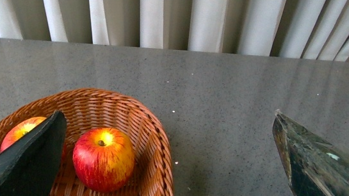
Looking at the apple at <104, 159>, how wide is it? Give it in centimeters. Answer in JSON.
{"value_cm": 7.4}

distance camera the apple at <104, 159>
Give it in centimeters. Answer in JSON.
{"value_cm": 28.3}

